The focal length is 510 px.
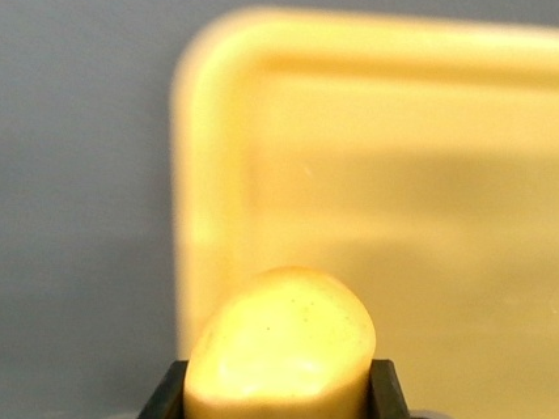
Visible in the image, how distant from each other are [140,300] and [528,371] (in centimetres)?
21.1

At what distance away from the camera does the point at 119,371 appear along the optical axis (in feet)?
0.865

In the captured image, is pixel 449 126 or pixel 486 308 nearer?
pixel 449 126

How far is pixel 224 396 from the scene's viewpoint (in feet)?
0.443

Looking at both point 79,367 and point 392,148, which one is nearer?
point 392,148

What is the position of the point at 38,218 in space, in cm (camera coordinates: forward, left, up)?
(24.0, 11.0, -0.4)

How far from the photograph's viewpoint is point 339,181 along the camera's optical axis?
0.235 meters

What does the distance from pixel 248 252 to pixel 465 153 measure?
11.2 centimetres

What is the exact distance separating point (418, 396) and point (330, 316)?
0.151 m

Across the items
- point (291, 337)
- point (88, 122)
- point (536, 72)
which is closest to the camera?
point (291, 337)

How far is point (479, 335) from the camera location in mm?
262

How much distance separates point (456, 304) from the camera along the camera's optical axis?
0.840 feet

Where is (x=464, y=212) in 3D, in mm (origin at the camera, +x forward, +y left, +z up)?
(242, -90, -2)

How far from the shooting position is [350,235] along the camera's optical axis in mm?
242

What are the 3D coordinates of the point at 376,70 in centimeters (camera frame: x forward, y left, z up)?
(21.3, -4.1, 5.9)

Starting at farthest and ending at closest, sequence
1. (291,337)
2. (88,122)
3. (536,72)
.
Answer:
(88,122) → (536,72) → (291,337)

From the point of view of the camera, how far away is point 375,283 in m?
0.250

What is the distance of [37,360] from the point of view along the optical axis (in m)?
0.260

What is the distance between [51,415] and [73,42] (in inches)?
7.37

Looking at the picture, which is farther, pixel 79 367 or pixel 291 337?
pixel 79 367

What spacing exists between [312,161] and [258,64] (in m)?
0.051

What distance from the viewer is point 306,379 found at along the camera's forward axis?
0.445ft

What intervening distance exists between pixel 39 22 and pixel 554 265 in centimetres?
26.6
